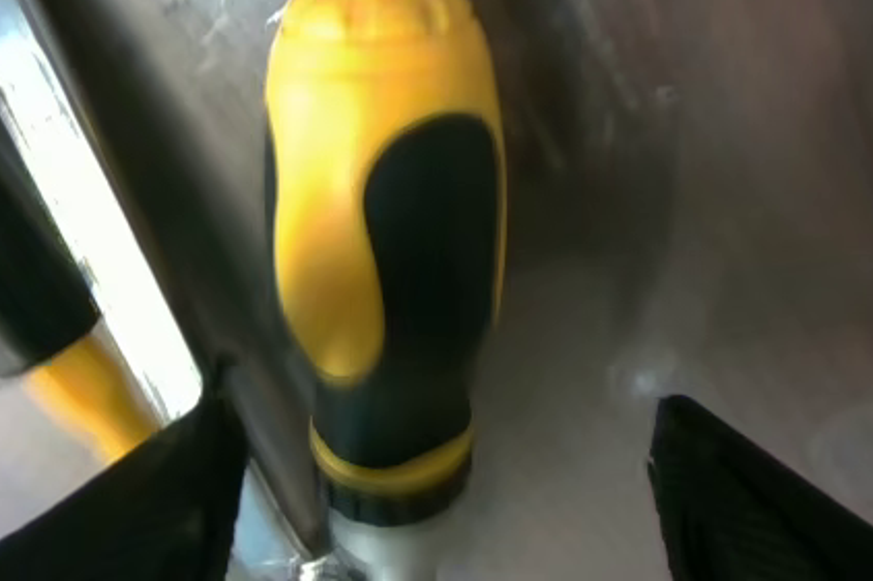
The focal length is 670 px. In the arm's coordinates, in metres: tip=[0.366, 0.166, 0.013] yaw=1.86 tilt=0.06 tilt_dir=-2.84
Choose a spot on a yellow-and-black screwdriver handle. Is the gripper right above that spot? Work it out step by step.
Yellow-and-black screwdriver handle: pixel (381, 102)
Where the gripper would land: (441, 452)
Gap right in the image ~ -0.007 m
Gap up in the image ~ 0.050 m
Image right, in the arm's axes = (cos(yaw), sin(yaw)) = (cos(1.86), sin(1.86)) = (-0.285, 0.958)
Image up, in the arm's axes = (-sin(yaw), cos(yaw)) = (-0.958, -0.285)
Move = gap right * image right + gap up * image up = -0.007 * (-0.285, 0.958) + 0.050 * (-0.958, -0.285) = (-0.046, -0.021) m
Goal = tip + move = (0.366, 0.166) + (-0.046, -0.021) = (0.320, 0.145) m
Distance to move = sqrt((-0.046)**2 + (-0.021)**2) = 0.051 m
Lined up (within 0.02 m)? 0.051 >= 0.02, so no
